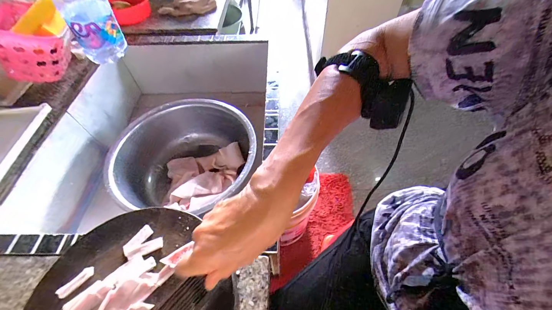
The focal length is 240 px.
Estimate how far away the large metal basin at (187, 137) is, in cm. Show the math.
Edges: (105, 157), (256, 157)
True size ≈ 38.1 cm
Size in the image = 256 - 105 = 151 px
Depth = focal length · true size / size in the image = 240 · 38.1 / 151 = 60.6 cm
